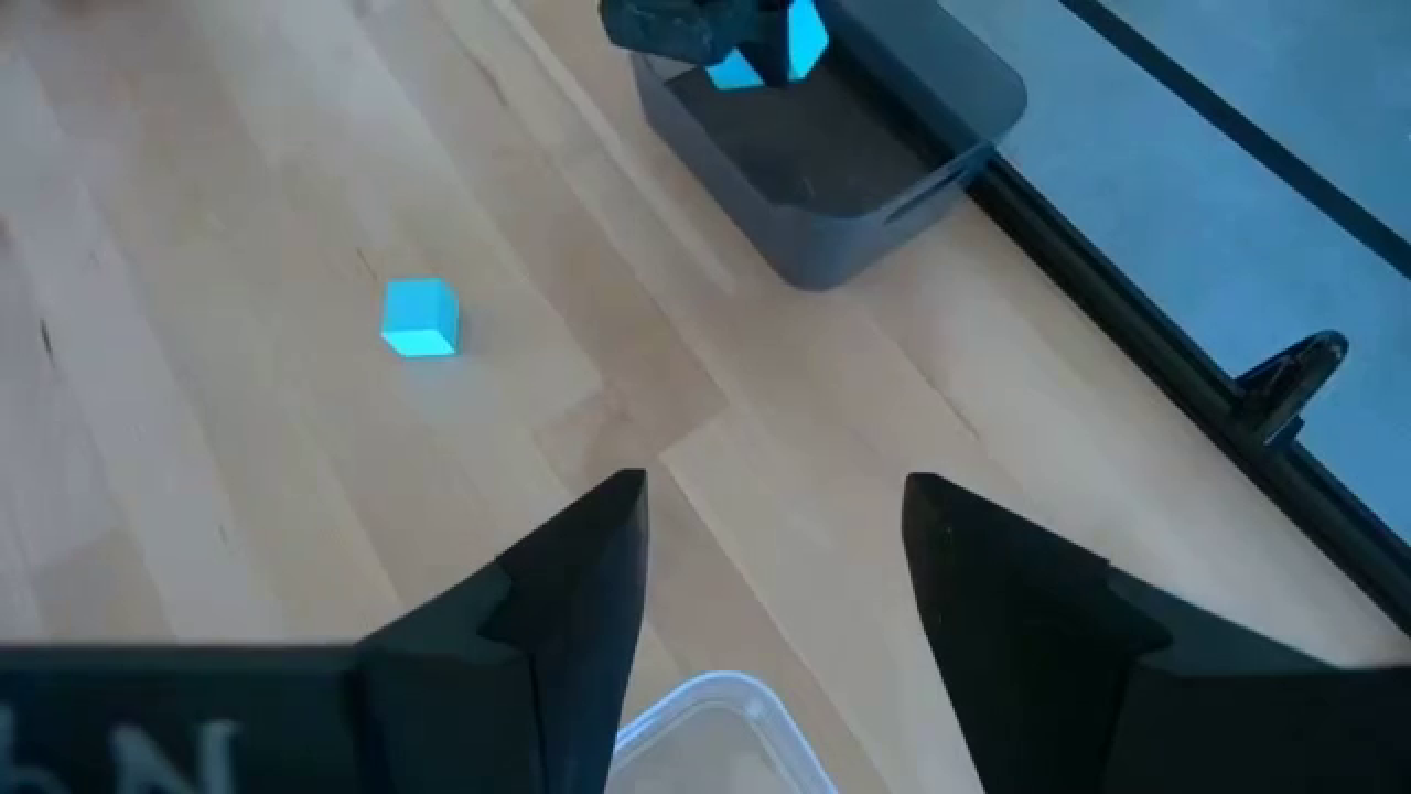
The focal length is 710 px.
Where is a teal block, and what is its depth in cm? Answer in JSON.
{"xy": [419, 307], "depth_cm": 36.5}
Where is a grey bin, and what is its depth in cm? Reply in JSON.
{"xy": [834, 157], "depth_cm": 43.6}
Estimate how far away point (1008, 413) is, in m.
0.38
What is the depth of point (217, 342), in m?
0.39
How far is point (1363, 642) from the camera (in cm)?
33.5
